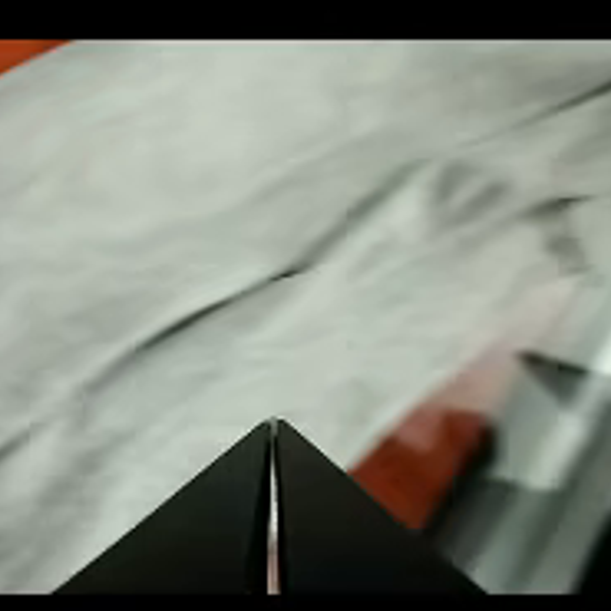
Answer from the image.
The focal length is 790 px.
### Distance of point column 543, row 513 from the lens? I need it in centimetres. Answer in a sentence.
The distance between the lens and point column 543, row 513 is 44.5 cm.

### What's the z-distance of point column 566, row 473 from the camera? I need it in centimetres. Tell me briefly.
Point column 566, row 473 is at a depth of 45.5 cm.

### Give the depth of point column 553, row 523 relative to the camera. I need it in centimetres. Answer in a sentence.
The distance from the camera to point column 553, row 523 is 45.2 cm.

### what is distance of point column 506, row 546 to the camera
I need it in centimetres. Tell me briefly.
Point column 506, row 546 is at a depth of 42.7 cm.

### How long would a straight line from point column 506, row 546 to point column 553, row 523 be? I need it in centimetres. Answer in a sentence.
In the real scene, point column 506, row 546 and point column 553, row 523 are separated by 4.1 cm, point to point.

